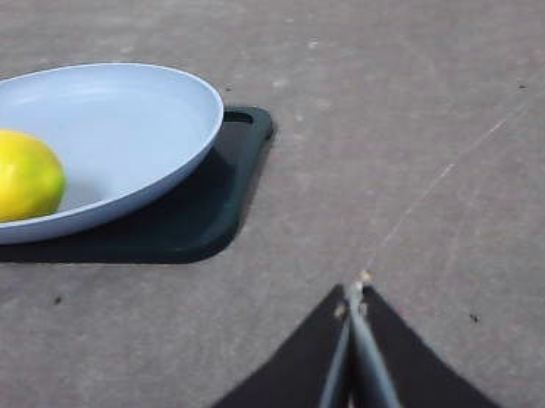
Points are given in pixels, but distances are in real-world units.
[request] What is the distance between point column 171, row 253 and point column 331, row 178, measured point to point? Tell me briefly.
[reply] roughly 11.0 centimetres
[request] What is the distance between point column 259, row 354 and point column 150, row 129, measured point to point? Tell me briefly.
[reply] roughly 20.6 centimetres
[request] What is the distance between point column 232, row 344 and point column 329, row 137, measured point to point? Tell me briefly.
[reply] roughly 19.0 centimetres
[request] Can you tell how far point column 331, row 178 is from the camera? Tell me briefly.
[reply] It's roughly 40.4 centimetres from the lens.
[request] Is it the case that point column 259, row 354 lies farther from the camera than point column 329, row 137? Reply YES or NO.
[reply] NO
